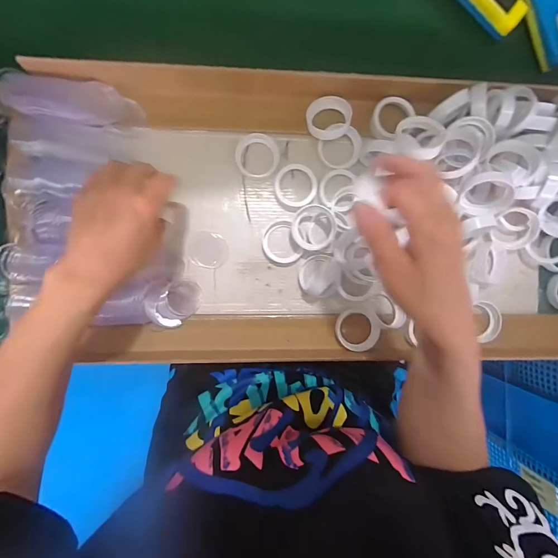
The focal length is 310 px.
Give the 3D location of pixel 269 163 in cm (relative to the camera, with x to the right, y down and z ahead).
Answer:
(-1.3, -14.8, 40.0)

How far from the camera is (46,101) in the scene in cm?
35.1

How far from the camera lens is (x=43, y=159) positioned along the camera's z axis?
365mm

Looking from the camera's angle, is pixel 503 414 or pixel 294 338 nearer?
pixel 294 338

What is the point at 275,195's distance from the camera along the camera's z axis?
1.304 ft

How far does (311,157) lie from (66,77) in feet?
0.969

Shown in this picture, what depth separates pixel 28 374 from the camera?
0.248 m

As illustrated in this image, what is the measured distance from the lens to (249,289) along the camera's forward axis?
1.321 ft

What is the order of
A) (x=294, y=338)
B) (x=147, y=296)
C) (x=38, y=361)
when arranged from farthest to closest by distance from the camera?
(x=294, y=338) > (x=147, y=296) > (x=38, y=361)

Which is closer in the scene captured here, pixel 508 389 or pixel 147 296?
pixel 147 296

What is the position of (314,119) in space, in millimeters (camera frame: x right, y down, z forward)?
(44, -200, 390)

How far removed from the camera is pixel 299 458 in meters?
0.254

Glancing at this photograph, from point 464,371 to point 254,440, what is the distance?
179 mm

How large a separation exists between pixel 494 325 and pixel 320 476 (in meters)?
0.315

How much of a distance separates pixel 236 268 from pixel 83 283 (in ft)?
0.596

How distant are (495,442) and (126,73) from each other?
1.084m

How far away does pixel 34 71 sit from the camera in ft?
1.129

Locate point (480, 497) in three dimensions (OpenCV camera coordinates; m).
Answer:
(0.171, 0.185, 0.264)

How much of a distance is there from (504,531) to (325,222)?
33.0 cm

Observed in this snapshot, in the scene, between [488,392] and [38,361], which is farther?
[488,392]

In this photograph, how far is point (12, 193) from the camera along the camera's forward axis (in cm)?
35.5

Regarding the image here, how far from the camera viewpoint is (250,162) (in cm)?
40.0

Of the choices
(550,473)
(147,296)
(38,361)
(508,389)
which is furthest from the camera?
(508,389)
